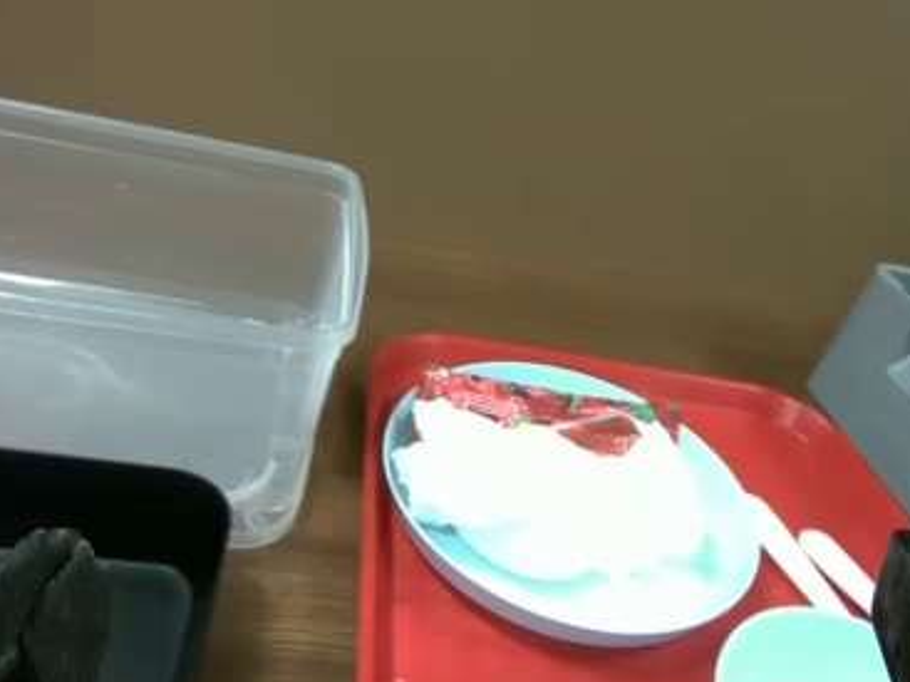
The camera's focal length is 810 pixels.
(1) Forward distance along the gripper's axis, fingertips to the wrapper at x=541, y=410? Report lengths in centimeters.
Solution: 27.0 cm.
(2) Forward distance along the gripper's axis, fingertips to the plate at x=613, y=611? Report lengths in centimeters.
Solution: 17.4 cm.
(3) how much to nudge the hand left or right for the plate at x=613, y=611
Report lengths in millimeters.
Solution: 51 mm to the right.
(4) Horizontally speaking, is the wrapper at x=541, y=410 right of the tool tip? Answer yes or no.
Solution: Yes.
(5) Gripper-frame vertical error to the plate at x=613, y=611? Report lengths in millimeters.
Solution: 200 mm down.
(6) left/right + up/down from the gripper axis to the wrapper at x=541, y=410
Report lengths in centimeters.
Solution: 2.5 cm to the right; 16.4 cm down.
